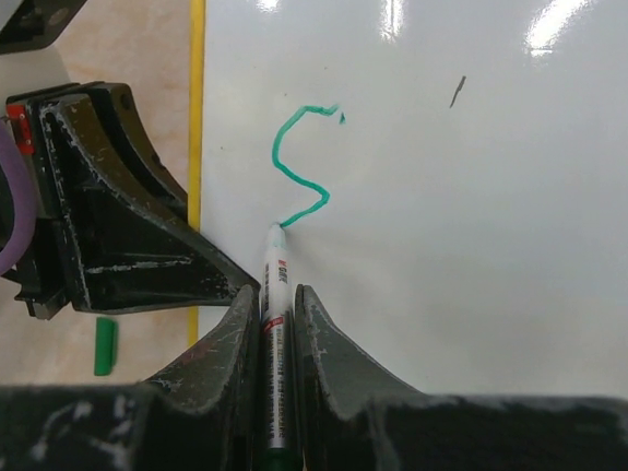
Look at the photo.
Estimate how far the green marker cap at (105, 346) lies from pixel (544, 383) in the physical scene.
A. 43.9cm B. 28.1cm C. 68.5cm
B. 28.1cm
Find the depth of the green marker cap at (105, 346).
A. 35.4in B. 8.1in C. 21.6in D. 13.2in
D. 13.2in
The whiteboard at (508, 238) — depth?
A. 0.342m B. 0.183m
B. 0.183m
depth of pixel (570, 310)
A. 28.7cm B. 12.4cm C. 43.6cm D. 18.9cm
D. 18.9cm
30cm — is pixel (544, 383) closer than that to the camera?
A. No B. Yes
B. Yes
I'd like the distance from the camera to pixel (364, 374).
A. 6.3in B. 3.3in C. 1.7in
B. 3.3in
